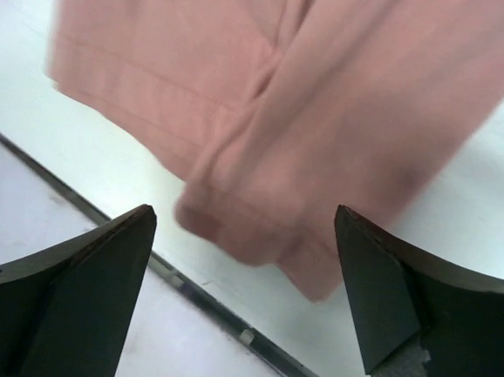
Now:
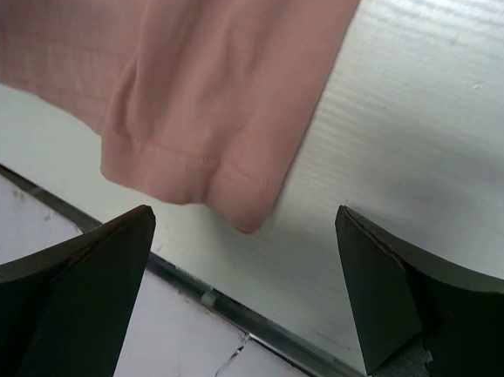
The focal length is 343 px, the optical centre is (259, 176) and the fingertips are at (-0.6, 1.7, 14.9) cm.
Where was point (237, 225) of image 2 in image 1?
[305, 293]
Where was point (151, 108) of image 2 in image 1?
[241, 167]
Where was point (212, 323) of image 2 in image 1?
[251, 364]
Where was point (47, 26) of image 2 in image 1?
[128, 47]
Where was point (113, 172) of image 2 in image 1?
[190, 222]
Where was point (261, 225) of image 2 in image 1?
[327, 296]
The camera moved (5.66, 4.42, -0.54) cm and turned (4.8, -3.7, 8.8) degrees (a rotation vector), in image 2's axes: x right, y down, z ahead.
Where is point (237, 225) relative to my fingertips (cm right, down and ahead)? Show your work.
In image 1: (305, 293)
Lens distortion: small
Corrected for the turn = (305, 293) rotated by (-4.8, 3.7, -8.8) degrees = (350, 317)
Parallax in x = 350 - 237 = 113 px
Pixels from centre = 350 - 259 = 91 px
Depth = (focal length * move right - pixels from centre * move ahead) / parallax = (343 * 5.66 - 91 * (-0.54)) / 113 = (1941.38 - (-49.14)) / 113 = 1990.52 / 113 = 17.6 cm
Right of the camera = (x - centre x) * depth / focal length = (237 - 259) * 17.6 / 343 = -1.1 cm
Down from the camera = (y - centre y) * depth / focal length = (225 - 176) * 17.6 / 343 = 2.5 cm
Offset = (right, down, depth) - fingertips = (-1.1, 2.5, 17.6) - (-0.6, 1.7, 14.9) = (-0.5, 0.8, 2.7) cm
Between the fingers? no
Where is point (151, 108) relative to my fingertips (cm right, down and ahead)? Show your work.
In image 1: (241, 167)
Lens distortion: small
Corrected for the turn = (241, 167) rotated by (-4.8, 3.7, -8.8) degrees = (264, 197)
Parallax in x = 264 - 151 = 113 px
Pixels from centre = 264 - 259 = 5 px
Depth = (focal length * move right - pixels from centre * move ahead) / parallax = (343 * 5.66 - 5 * (-0.54)) / 113 = (1941.38 - (-2.7)) / 113 = 1944.08 / 113 = 17.2 cm
Right of the camera = (x - centre x) * depth / focal length = (151 - 259) * 17.2 / 343 = -5.4 cm
Down from the camera = (y - centre y) * depth / focal length = (108 - 176) * 17.2 / 343 = -3.4 cm
Offset = (right, down, depth) - fingertips = (-5.4, -3.4, 17.2) - (-0.6, 1.7, 14.9) = (-4.8, -5.1, 2.3) cm
Between the fingers? no
